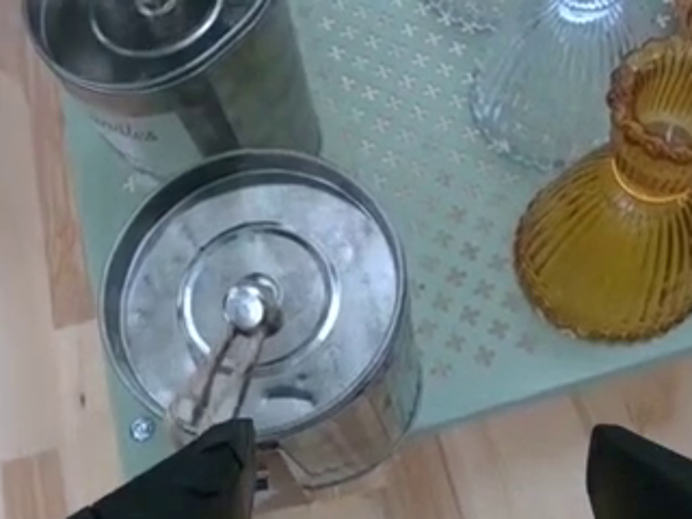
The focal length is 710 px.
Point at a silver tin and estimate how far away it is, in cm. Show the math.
Position in the image: (167, 46)
Endpoints: (49, 66), (293, 29)
Size in the image = √((293 − 49)² + (66 − 29)²) = 247 px
Physical size ≈ 7.0 cm
Distance from the camera = focal length × physical size / size in the image = 710 × 7.0 / 247 = 20.1 cm
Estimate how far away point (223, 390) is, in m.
0.157
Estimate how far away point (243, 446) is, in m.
0.098
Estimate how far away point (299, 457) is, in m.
0.170
